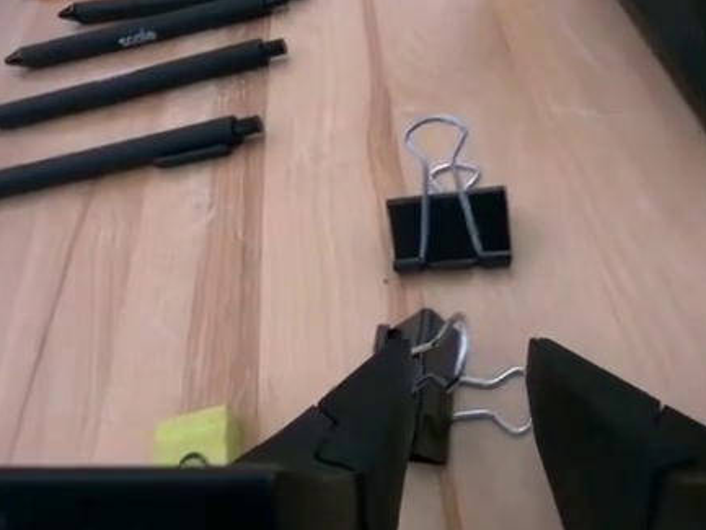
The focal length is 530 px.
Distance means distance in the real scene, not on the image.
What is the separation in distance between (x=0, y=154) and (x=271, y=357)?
0.174 metres

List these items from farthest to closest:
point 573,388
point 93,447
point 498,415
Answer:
point 93,447
point 498,415
point 573,388

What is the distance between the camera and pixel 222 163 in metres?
0.197

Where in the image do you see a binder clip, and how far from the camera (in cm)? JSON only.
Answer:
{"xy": [439, 401], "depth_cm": 12.1}

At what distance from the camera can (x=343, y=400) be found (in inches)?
3.01

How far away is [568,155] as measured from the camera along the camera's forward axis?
153mm

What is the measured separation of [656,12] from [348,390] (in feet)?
0.514

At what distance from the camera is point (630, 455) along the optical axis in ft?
0.191

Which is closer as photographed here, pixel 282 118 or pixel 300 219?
pixel 300 219

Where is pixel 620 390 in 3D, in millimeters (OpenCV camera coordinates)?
(39, 18, 73)

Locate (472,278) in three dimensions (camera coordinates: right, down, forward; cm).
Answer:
(3.3, 0.4, 14.1)

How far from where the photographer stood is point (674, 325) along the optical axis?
0.118 metres

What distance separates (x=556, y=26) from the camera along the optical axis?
184 millimetres

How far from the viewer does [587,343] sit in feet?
0.401

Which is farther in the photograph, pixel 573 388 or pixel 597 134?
pixel 597 134

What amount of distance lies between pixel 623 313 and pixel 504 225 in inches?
1.46

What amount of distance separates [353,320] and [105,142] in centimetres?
14.3

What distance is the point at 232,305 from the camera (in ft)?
0.529
